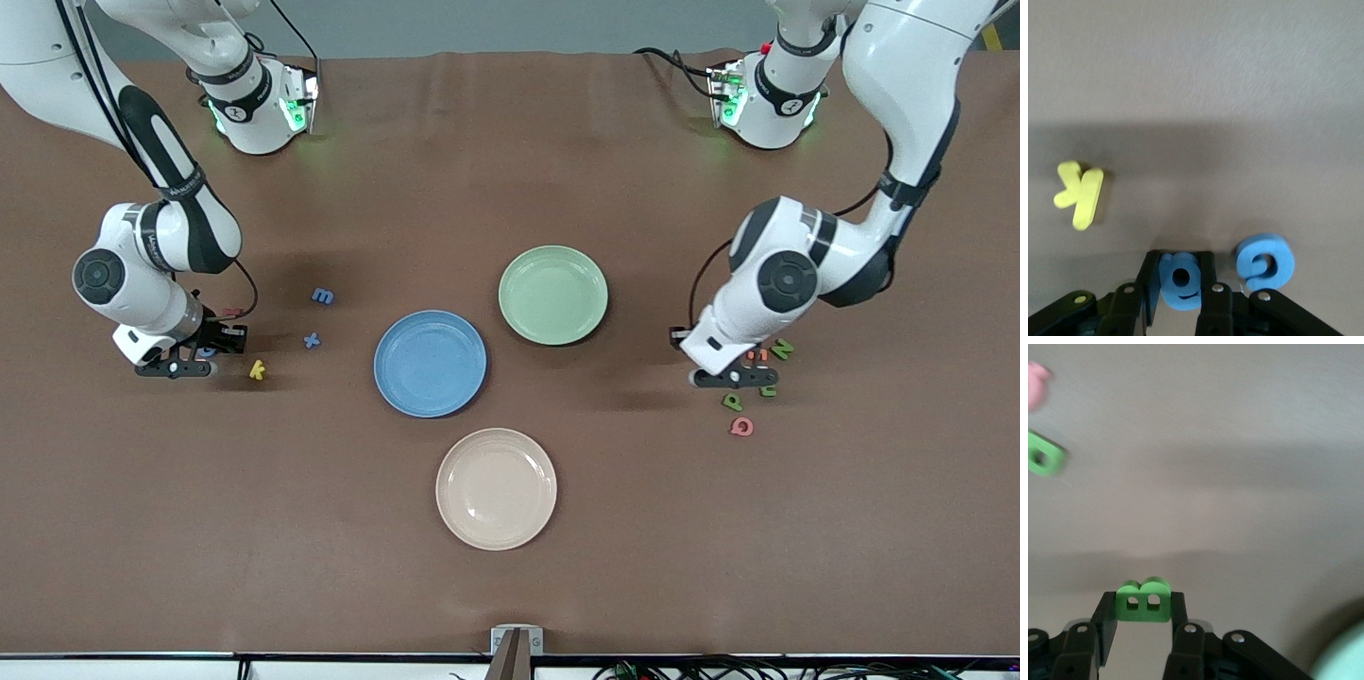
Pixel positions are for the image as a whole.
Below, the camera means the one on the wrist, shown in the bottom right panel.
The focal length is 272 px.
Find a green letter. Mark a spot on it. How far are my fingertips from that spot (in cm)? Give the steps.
Where the fingertips would meet: at (1142, 617), depth ≈ 16.4 cm
Green letter: at (1143, 599), depth ≈ 15.1 cm
Ahead = object depth − fingertip depth = 15.1 − 16.4 = -1.3 cm
Right of the fingertips ≈ 0.1 cm
Down from the fingertips ≈ -1.5 cm
Straight-line distance = √(ahead² + right² + down²) = √((-1.3)² + 0.1² + (-1.5)²) = 2.0 cm
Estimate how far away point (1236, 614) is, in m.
0.230
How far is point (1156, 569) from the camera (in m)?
0.218
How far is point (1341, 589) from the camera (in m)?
0.224
